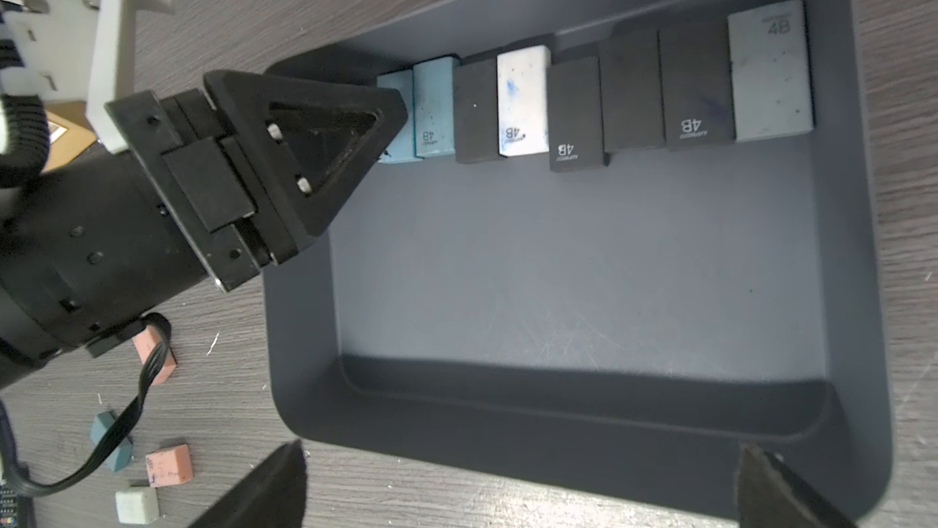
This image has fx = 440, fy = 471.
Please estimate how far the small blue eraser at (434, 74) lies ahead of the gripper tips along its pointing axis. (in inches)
6.7in
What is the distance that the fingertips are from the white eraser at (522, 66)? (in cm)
15.8cm
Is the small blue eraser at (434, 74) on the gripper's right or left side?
left
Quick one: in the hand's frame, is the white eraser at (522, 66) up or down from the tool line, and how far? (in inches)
2.0in up
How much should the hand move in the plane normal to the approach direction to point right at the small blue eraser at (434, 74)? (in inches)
2.0in to the left, 1.7in up
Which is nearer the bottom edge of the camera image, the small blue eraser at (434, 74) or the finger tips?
the finger tips
